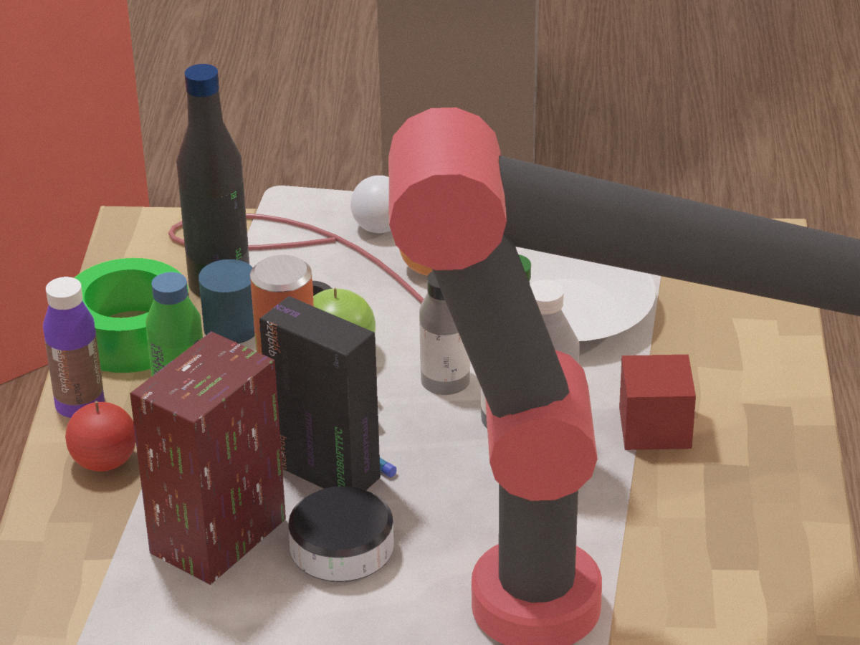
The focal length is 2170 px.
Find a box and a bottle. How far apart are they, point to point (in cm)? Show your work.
Box: at (209, 456), depth ~ 168.3 cm
Bottle: at (209, 180), depth ~ 198.4 cm
Gap in the image plane ~ 23.5 cm
Depth gap = 198.4 - 168.3 = 30.1 cm
Total distance = sqrt(gap in the image plane**2 + depth gap**2) = sqrt(23.5**2 + 30.1**2) = 38.2 cm
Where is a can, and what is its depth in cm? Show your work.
Position in the image: (341, 534)
Edge pixels: (289, 537), (392, 530)
Apparent size = sqrt((392 - 289)**2 + (537 - 530)**2) = 103 px
Real size ~ 8.4 cm
Distance from the camera = focal length * real size / apparent size = 2170 * 8.4 / 103 = 177.0 cm
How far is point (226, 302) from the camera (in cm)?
197.9
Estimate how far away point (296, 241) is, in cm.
214.1
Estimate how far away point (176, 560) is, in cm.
176.2
